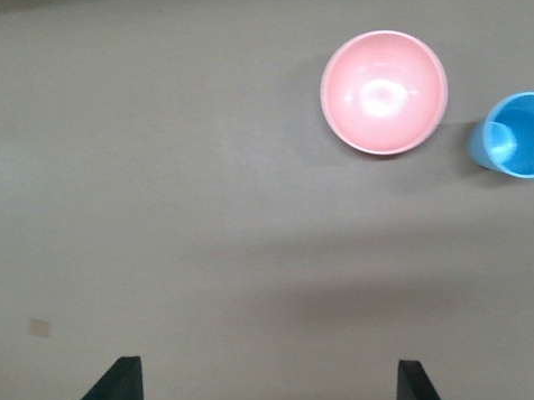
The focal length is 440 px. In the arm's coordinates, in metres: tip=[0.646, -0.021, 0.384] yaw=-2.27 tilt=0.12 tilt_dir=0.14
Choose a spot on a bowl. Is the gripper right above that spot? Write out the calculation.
Bowl: at (383, 92)
Going straight down, the gripper lands at: (318, 246)
Offset right in the picture ≈ 0.080 m
Offset up in the picture ≈ 0.188 m
Picture right, in the arm's axes = (cos(yaw), sin(yaw)) = (cos(-2.27), sin(-2.27)) = (-0.644, -0.765)
Picture up, in the arm's axes = (-sin(yaw), cos(yaw)) = (0.765, -0.644)
Move = offset right · picture right + offset up · picture up = 0.080 · (-0.644, -0.765) + 0.188 · (0.765, -0.644) = (0.092, -0.182) m
Target = tip + move = (0.646, -0.021) + (0.092, -0.182) = (0.738, -0.203) m
Distance to move = √(0.092² + (-0.182)²) = 0.204 m
Lined up (within 0.02 m)? 0.204 ≥ 0.02, so no
